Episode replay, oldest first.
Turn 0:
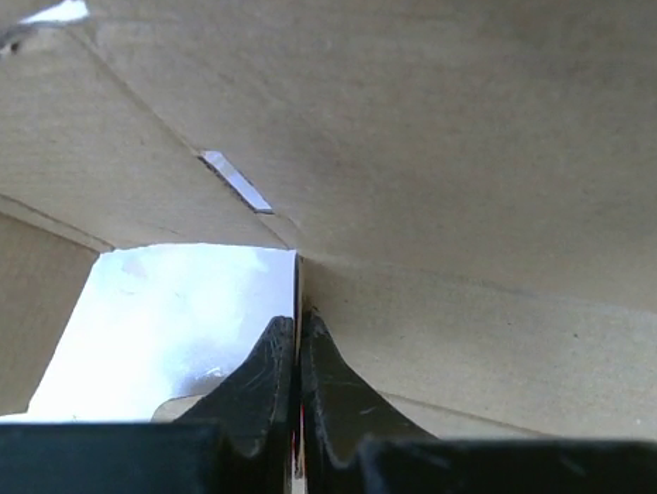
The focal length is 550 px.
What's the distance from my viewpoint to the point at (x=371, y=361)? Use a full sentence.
The distance from the camera to the point at (x=371, y=361) is 174 millimetres.
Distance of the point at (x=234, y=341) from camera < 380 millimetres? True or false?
true
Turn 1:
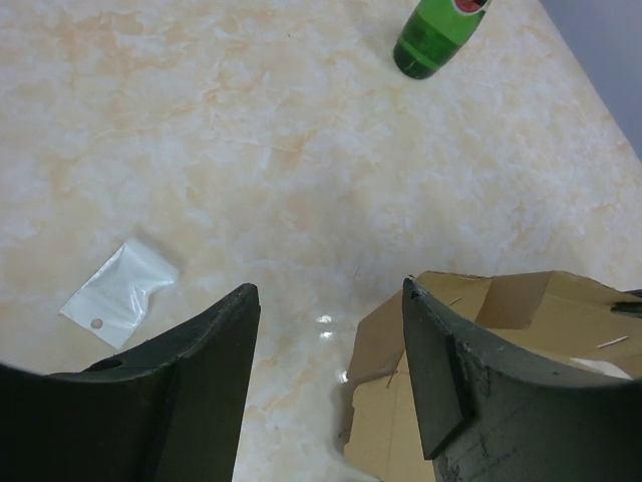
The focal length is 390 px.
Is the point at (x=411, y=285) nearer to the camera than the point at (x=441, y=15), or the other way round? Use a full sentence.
From the camera's viewpoint, the closer of the point at (x=441, y=15) and the point at (x=411, y=285) is the point at (x=411, y=285).
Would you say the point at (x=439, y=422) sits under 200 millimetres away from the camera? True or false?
true
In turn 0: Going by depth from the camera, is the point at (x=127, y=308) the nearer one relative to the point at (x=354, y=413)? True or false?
false
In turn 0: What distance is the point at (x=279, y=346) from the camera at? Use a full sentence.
The camera is separated from the point at (x=279, y=346) by 116 millimetres.
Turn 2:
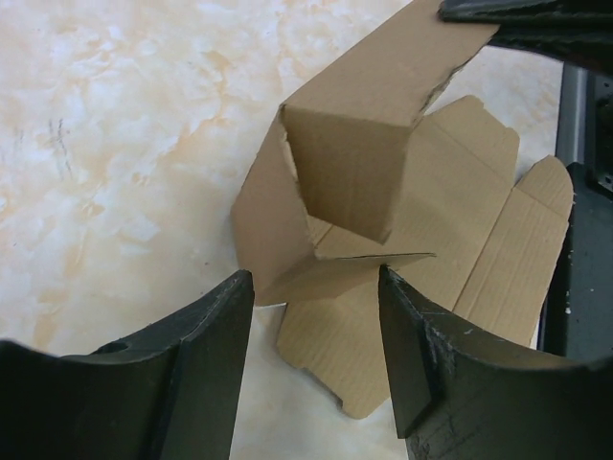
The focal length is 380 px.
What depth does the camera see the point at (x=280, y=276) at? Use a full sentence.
The distance between the lens and the point at (x=280, y=276) is 147 millimetres.
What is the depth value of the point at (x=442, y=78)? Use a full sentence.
The camera is separated from the point at (x=442, y=78) by 122 millimetres.
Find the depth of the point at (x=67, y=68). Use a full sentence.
The distance between the camera and the point at (x=67, y=68) comes out to 221 millimetres.
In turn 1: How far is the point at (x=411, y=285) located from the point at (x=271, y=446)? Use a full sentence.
A string stretched from the point at (x=411, y=285) to the point at (x=271, y=446) would measure 232 millimetres.
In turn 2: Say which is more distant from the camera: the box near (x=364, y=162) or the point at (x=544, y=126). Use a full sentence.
Checking the box near (x=364, y=162) against the point at (x=544, y=126), the farther from the camera turns out to be the point at (x=544, y=126).
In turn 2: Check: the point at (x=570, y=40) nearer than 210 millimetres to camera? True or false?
true
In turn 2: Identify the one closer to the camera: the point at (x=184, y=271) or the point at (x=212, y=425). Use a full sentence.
Comparing the point at (x=184, y=271) with the point at (x=212, y=425), the nearer to the camera is the point at (x=212, y=425).
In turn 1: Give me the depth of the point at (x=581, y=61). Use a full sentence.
Looking through the camera, the point at (x=581, y=61) is about 658 millimetres away.
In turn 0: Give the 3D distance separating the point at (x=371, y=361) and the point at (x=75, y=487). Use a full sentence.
As the crow flies, the point at (x=371, y=361) to the point at (x=75, y=487) is 148 millimetres.
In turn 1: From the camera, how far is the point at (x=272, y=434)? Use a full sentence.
The point at (x=272, y=434) has a depth from the camera of 307 millimetres.
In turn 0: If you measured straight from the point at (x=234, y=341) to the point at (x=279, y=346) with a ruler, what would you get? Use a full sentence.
Between the point at (x=234, y=341) and the point at (x=279, y=346), the distance is 63 millimetres.
